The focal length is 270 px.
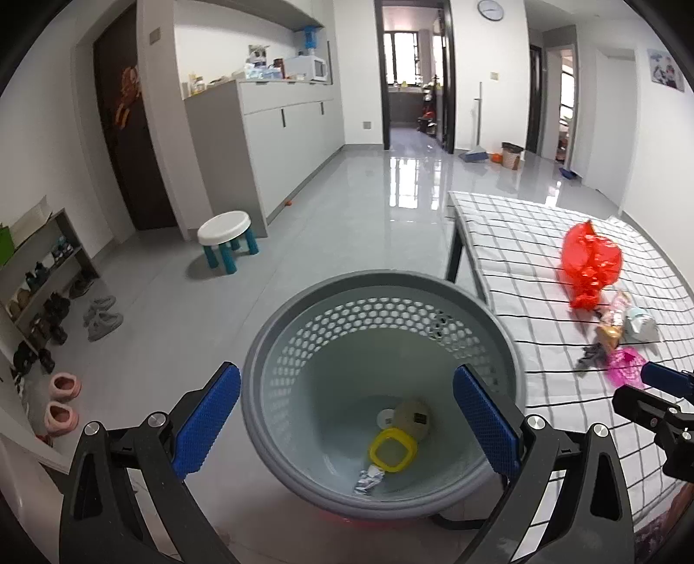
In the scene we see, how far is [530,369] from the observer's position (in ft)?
0.720

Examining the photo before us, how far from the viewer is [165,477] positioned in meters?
0.042

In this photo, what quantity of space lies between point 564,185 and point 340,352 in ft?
10.842

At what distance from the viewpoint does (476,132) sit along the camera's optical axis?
2.317 metres

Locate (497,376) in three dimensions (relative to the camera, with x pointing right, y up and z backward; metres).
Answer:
(0.153, -0.088, -0.230)

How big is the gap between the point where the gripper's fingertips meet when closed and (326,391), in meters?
0.276

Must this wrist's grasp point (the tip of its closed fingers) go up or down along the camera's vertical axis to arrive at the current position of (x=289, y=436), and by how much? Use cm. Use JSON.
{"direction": "down", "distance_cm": 12.5}

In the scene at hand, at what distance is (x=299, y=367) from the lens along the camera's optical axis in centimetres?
32.1

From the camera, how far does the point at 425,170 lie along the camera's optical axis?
7.143 feet

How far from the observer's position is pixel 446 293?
0.960 ft

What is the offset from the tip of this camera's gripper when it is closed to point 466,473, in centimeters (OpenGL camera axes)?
(8.9, -10.3, -2.0)

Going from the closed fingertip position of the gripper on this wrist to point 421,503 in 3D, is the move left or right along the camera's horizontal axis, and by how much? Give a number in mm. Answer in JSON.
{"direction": "right", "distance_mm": 51}

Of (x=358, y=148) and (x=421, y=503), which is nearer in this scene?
(x=421, y=503)

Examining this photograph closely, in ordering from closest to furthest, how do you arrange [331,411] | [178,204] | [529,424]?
[529,424] → [331,411] → [178,204]

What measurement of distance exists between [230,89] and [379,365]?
4.065 ft

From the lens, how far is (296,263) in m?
1.174

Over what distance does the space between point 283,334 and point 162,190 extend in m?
1.916

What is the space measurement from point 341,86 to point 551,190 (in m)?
2.493

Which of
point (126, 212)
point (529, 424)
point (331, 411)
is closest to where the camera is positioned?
point (529, 424)

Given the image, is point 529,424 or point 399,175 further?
point 399,175

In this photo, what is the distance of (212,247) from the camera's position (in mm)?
1236

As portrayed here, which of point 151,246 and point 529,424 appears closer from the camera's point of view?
point 529,424

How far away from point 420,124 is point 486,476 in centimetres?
485.0

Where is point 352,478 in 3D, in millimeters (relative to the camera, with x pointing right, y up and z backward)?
(8, -300, -348)

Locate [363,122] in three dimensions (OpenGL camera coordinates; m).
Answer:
(0.183, 1.937, -2.632)

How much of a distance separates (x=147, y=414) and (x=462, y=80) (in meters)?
3.525

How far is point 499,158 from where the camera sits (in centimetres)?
236.8
